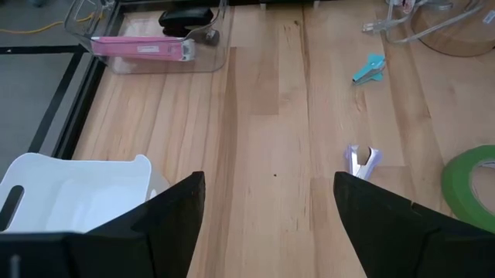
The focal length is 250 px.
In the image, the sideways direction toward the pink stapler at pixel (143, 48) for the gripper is left.
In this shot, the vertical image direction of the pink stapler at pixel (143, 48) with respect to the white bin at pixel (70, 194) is up.
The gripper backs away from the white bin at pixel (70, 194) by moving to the right.
